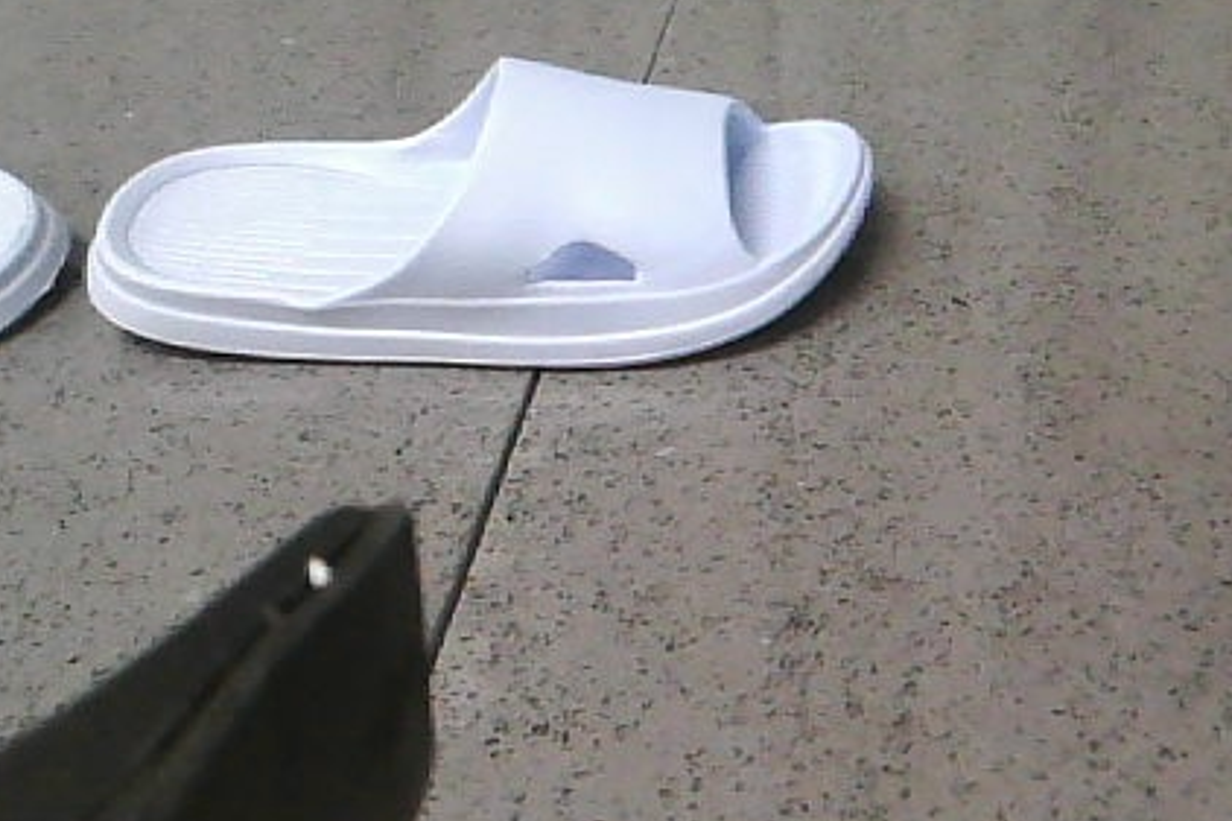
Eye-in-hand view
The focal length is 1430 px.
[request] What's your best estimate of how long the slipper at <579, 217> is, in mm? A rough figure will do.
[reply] 229 millimetres
